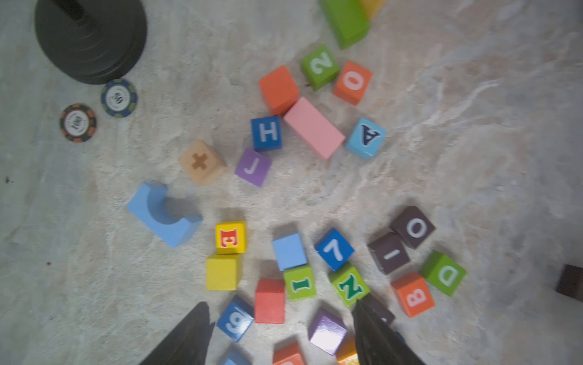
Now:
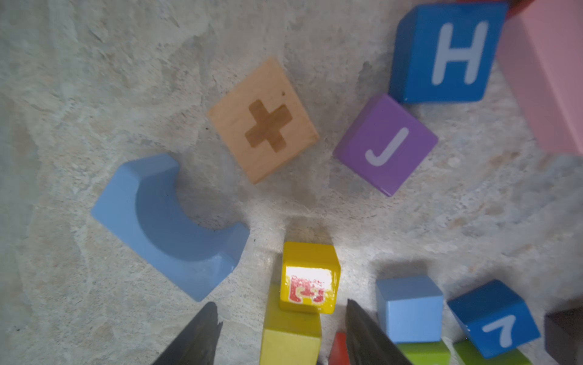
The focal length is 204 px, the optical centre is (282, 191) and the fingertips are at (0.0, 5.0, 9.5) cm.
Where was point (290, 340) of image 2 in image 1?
[219, 262]
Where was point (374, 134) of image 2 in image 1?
[246, 161]
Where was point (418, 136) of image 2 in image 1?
[263, 160]
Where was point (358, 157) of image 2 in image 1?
[242, 171]
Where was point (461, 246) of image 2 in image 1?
[308, 211]
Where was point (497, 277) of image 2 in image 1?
[332, 226]
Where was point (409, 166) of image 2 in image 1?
[263, 172]
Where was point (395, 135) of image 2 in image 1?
[253, 161]
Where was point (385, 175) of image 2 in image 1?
[254, 177]
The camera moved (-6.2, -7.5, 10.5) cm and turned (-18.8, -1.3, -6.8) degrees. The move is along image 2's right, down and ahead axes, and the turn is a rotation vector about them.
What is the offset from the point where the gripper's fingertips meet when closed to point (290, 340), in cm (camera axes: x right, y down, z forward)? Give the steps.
In image 1: (219, 262)
Lens distortion: small
Corrected for the turn = (219, 262) rotated by (18.8, 1.3, 6.8) degrees = (223, 185)
Parallax in y = 185 - 340 = -155 px
Pixels from centre = 185 - 191 = -6 px
Depth = (focal length * move down - pixels from centre * move ahead) / parallax = (204 * (-7.5) - (-6) * 10.5) / (-155) = (-1530 - (-63)) / (-155) = -1467 / (-155) = 9.5 cm
Right of the camera: about 0.4 cm
Down from the camera: about 6.5 cm
From the fingertips = (right, down, depth) - fingertips = (0.4, 6.5, 9.5) - (0.0, 5.0, 9.5) = (0.4, 1.5, 0.0) cm
Between the fingers? maybe
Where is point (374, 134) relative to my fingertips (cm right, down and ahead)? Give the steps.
In image 1: (246, 161)
Lens distortion: small
Corrected for the turn = (246, 161) rotated by (18.8, 1.3, 6.8) degrees = (255, 82)
Parallax in x = 255 - 374 = -119 px
Pixels from centre = 255 - 282 = -27 px
Depth = (focal length * move right - pixels from centre * move ahead) / parallax = (204 * (-6.2) - (-27) * 10.5) / (-119) = (-1264.8 - (-283.5)) / (-119) = -981.3 / (-119) = 8.2 cm
Right of the camera: about 3.7 cm
Down from the camera: about -2.1 cm
From the fingertips = (right, down, depth) - fingertips = (3.7, -2.1, 8.2) - (0.0, 5.0, 9.5) = (3.7, -7.1, -1.3) cm
Between the fingers? no
